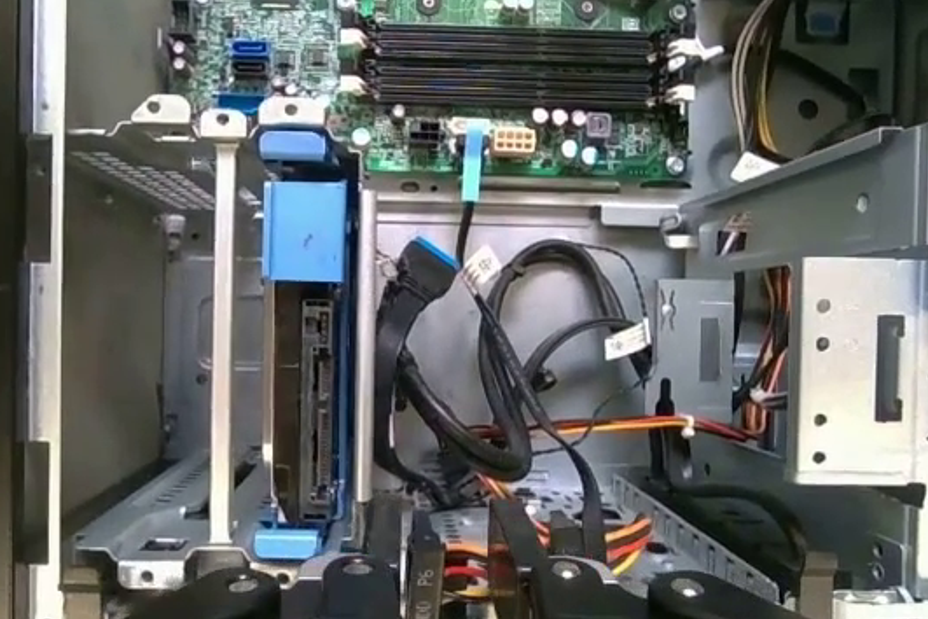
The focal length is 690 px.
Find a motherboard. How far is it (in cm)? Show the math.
Position in the image: (450, 46)
Edge pixels: (171, 22), (665, 51)
Span in the image = √((665 − 171)² + (51 − 22)²) = 495 px
Actual span ≈ 22.9 cm
Distance from the camera = focal length × actual span / span in the image = 690 × 22.9 / 495 = 31.9 cm
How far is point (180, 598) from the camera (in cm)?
10.5
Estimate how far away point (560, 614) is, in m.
0.10
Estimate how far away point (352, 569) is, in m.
0.12
